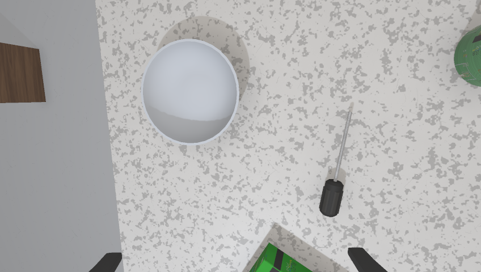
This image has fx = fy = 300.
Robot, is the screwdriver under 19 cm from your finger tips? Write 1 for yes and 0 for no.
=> 0
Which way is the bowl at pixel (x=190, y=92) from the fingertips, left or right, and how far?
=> 5.8 cm left
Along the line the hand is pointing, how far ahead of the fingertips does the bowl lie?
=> 28.2 cm
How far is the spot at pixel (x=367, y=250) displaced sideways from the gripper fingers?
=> 16.6 cm right
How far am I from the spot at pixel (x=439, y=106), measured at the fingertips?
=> 31.3 cm
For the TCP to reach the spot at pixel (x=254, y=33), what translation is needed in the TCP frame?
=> 2.6 cm right / 12.6 cm up / 26.9 cm forward
